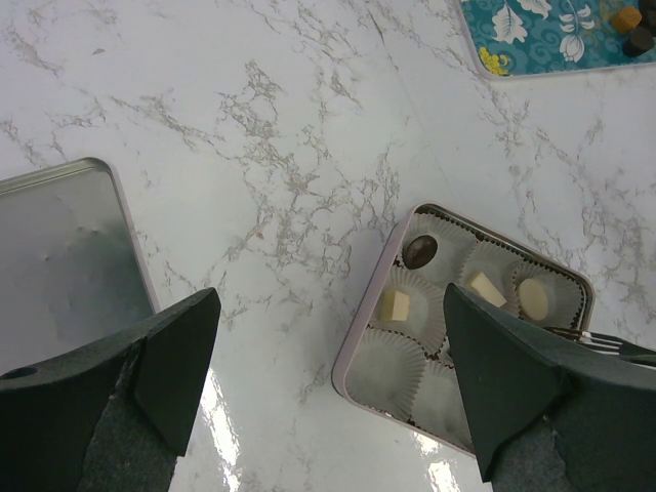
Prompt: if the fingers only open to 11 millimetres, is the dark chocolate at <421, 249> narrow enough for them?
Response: no

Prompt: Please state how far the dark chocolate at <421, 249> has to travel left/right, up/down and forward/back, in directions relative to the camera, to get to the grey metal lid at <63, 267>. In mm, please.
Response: left by 317 millimetres, down by 15 millimetres, back by 29 millimetres

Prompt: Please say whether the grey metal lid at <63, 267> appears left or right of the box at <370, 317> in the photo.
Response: left

